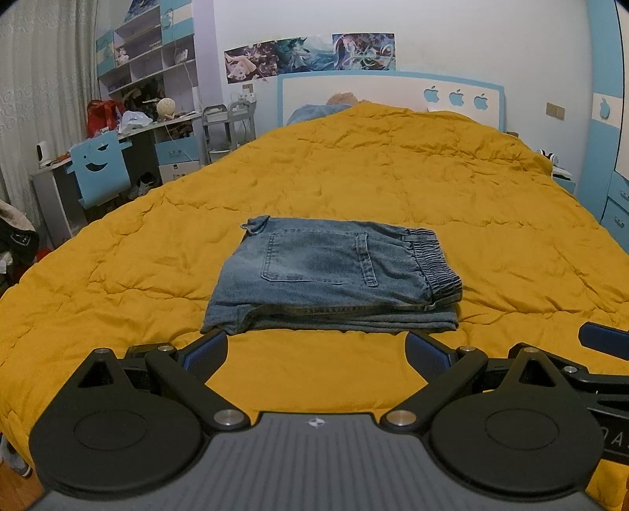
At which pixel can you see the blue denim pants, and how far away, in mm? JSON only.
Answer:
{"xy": [334, 275], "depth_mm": 485}

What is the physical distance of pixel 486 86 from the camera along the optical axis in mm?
1440

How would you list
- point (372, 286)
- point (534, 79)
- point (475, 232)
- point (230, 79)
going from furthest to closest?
point (230, 79), point (534, 79), point (475, 232), point (372, 286)

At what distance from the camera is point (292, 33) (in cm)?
160.5

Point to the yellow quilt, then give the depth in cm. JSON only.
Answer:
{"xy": [354, 177], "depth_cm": 92.5}

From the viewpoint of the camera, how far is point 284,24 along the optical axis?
1574mm

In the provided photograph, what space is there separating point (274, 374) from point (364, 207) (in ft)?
1.656

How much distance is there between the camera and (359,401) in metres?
0.302

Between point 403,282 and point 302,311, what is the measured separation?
0.532 feet

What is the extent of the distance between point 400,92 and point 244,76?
1141 millimetres

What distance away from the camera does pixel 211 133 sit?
1760mm

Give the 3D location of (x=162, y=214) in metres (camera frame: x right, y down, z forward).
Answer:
(-0.413, -0.130, 0.725)

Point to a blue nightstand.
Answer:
(565, 184)

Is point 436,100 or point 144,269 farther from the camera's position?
point 436,100

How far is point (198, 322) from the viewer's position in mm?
438

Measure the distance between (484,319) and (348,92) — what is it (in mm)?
1812

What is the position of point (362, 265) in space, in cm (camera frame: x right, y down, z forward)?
(8.1, 0.7, 48.7)

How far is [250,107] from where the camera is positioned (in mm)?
1879

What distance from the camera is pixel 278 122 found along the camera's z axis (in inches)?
77.63

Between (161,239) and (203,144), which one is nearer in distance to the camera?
(161,239)
